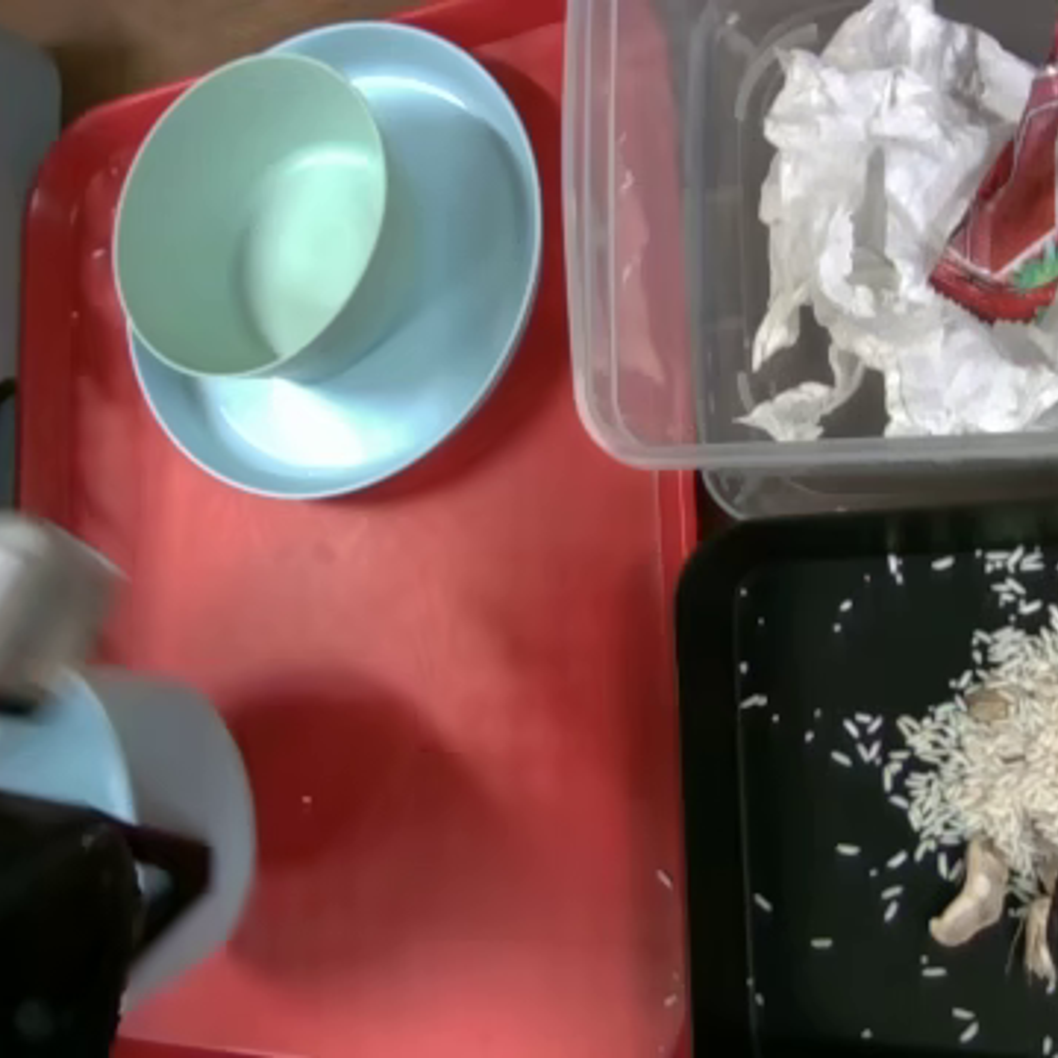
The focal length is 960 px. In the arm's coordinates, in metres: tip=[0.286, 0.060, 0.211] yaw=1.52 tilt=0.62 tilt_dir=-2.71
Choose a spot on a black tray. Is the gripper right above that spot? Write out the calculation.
Black tray: pixel (841, 659)
Spot straight below the gripper: (813, 714)
Offset right in the image ≈ 0.009 m
Offset up in the image ≈ 0.017 m
Image right, in the arm's axes = (cos(yaw), sin(yaw)) = (cos(1.52), sin(1.52)) = (0.051, 0.999)
Image up, in the arm's axes = (-sin(yaw), cos(yaw)) = (-0.999, 0.051)
Move = offset right × image right + offset up × image up = 0.009 × (0.051, 0.999) + 0.017 × (-0.999, 0.051) = (-0.017, 0.010) m
Target = tip + move = (0.286, 0.060) + (-0.017, 0.010) = (0.269, 0.070) m
Length of the move = √((-0.017)² + 0.010²) = 0.01972 m
Lined up (within 0.02 m)? 0.01972 < 0.02, so yes
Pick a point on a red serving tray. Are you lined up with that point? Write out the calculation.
Red serving tray: pixel (415, 627)
Spot straight below the gripper: (813, 714)
Offset right in the image ≈ -0.143 m
Offset up in the image ≈ 0.028 m
Image right, in the arm's axes = (cos(yaw), sin(yaw)) = (cos(1.52), sin(1.52)) = (0.051, 0.999)
Image up, in the arm's axes = (-sin(yaw), cos(yaw)) = (-0.999, 0.051)
Move = offset right × image right + offset up × image up = -0.143 × (0.051, 0.999) + 0.028 × (-0.999, 0.051) = (-0.035, -0.141) m
Target = tip + move = (0.286, 0.060) + (-0.035, -0.141) = (0.251, -0.081) m
Length of the move = √((-0.035)² + (-0.141)²) = 0.145 m
Lined up (within 0.02 m)? 0.145 ≥ 0.02, so no
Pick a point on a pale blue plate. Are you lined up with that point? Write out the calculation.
Pale blue plate: pixel (304, 442)
Spot straight below the gripper: (813, 714)
Offset right in the image ≈ -0.192 m
Offset up in the image ≈ 0.099 m
Image right, in the arm's axes = (cos(yaw), sin(yaw)) = (cos(1.52), sin(1.52)) = (0.051, 0.999)
Image up, in the arm's axes = (-sin(yaw), cos(yaw)) = (-0.999, 0.051)
Move = offset right × image right + offset up × image up = -0.192 × (0.051, 0.999) + 0.099 × (-0.999, 0.051) = (-0.109, -0.187) m
Target = tip + move = (0.286, 0.060) + (-0.109, -0.187) = (0.177, -0.127) m
Length of the move = √((-0.109)² + (-0.187)²) = 0.216 m
Lined up (within 0.02 m)? 0.216 ≥ 0.02, so no
